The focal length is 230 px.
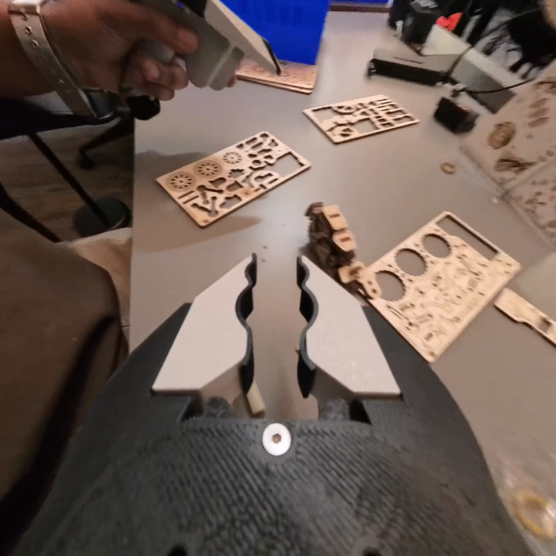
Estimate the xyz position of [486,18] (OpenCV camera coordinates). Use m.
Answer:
(1.470, -1.822, 1.641)

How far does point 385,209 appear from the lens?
27.3cm

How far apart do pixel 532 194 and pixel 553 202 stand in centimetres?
2.2

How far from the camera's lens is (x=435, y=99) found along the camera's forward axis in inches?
16.56

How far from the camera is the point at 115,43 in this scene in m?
0.196

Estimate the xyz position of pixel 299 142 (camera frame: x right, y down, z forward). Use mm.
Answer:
(30, -189, 326)

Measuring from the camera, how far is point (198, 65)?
0.206m

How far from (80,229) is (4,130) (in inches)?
38.24

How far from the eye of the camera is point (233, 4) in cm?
38.3

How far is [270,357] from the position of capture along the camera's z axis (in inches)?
7.22

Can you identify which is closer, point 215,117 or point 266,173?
point 266,173

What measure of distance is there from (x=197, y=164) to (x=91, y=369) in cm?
23.9

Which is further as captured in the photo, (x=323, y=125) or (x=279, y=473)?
(x=323, y=125)

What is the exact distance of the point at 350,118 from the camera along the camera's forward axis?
360mm

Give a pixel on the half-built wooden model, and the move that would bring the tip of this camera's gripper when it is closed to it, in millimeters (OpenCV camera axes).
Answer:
(329,240), offset (45, -18, 51)

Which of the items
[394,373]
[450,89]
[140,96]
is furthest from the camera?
[450,89]

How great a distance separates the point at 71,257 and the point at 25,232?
1.62 inches

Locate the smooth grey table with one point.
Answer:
(210, 120)

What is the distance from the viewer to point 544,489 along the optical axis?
151mm
